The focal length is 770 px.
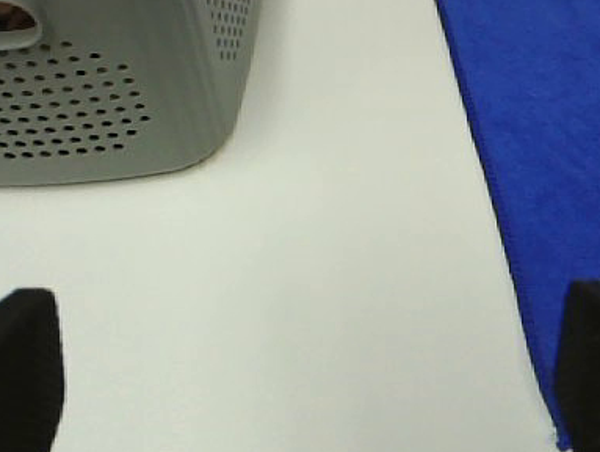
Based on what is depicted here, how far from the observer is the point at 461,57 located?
48.9 cm

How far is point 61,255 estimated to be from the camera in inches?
17.29

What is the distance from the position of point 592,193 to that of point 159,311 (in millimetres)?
242

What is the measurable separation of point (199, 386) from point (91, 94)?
0.15 meters

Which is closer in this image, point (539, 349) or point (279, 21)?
point (539, 349)

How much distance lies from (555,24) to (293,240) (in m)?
0.23

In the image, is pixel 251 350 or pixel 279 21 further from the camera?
pixel 279 21

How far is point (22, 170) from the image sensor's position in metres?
0.44

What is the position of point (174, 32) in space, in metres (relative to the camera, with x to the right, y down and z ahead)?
(-0.062, -0.095, 0.374)

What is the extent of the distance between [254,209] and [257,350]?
0.279 feet

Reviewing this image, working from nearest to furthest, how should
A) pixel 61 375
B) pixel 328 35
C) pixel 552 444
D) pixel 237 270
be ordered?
pixel 61 375 < pixel 552 444 < pixel 237 270 < pixel 328 35

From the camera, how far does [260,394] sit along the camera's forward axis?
0.38m

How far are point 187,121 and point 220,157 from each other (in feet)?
0.15

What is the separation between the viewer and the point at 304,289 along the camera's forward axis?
41.1 centimetres

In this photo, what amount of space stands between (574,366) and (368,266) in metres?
0.30

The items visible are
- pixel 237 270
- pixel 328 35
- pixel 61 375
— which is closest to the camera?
pixel 61 375

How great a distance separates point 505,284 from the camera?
1.313 ft

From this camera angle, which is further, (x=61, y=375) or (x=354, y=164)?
(x=354, y=164)

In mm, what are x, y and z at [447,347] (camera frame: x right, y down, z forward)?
(72, 58, 385)

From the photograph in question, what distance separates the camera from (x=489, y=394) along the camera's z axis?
0.37 metres

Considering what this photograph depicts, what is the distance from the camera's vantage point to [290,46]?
51.3cm

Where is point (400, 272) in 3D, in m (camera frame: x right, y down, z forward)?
(0.053, 0.024, 0.410)

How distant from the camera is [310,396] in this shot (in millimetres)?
380
